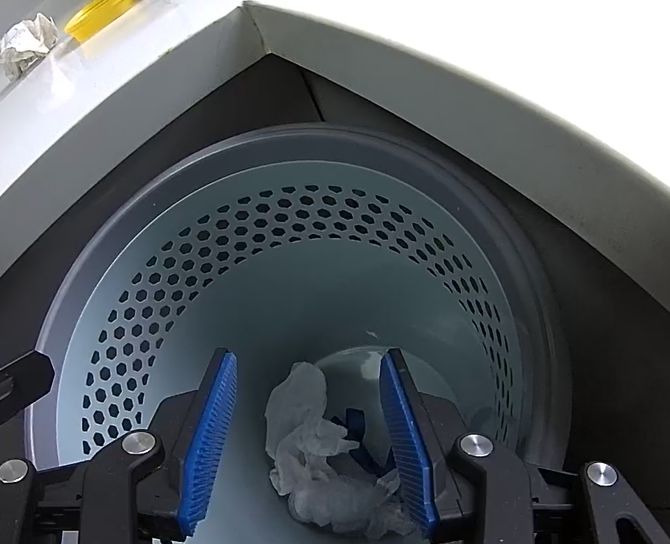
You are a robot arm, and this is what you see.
Can you tell how far the surface at (173, 35) is from the camera?
0.197 metres

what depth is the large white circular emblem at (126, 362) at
no large white circular emblem in view

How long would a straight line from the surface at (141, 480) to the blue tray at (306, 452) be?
no blue tray in view

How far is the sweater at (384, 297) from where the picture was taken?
not in this picture

Locate the pale blue perforated trash basket and estimate the distance from the camera (m).
(235, 271), 0.301 metres

Is the surface at (226, 173) less than 0.4 metres from the camera?
yes

